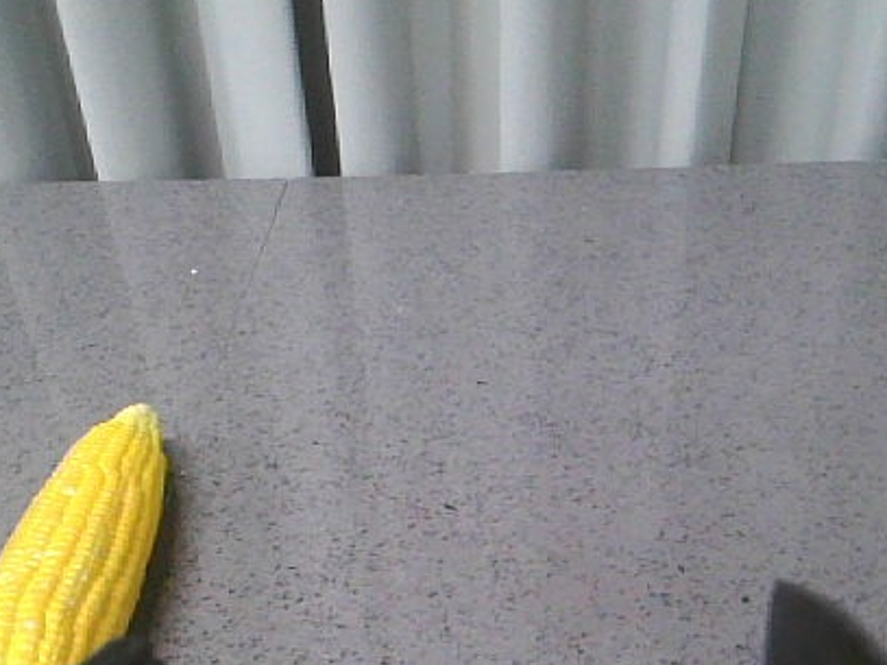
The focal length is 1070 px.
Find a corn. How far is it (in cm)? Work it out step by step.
Location: (59, 591)
Edges: (2, 550), (126, 623)
Apparent size = √((126 − 2)² + (623 − 550)²) = 144 px
True size ≈ 4.9 cm
Distance = focal length × true size / apparent size = 1070 × 4.9 / 144 = 36.4 cm
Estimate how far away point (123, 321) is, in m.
0.59
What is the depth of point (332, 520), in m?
0.45
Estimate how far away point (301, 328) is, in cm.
58.3
